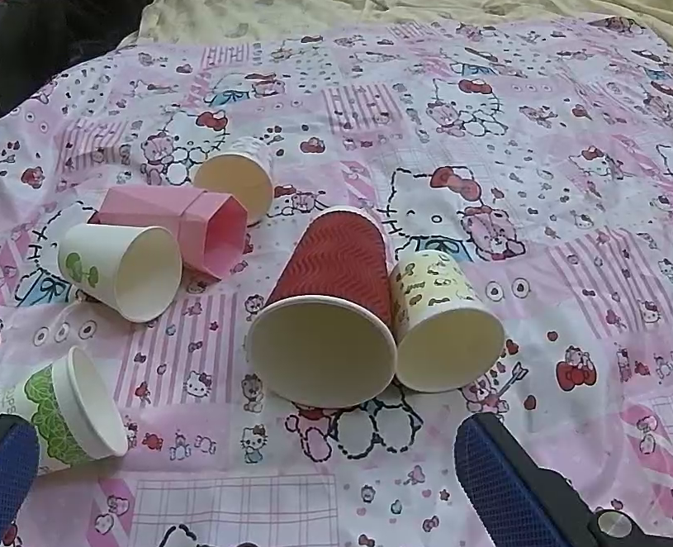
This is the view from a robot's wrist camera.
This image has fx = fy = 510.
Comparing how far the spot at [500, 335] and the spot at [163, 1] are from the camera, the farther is the spot at [163, 1].
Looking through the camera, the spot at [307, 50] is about 30 inches away.
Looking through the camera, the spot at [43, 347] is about 13 inches away.
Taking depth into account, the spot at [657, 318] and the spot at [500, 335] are 6 inches apart.
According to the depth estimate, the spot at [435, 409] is 12 inches from the camera.
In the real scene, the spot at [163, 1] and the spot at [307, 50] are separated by 22 inches, point to point.
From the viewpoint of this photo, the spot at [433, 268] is 12 inches away.
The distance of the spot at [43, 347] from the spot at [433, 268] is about 11 inches.
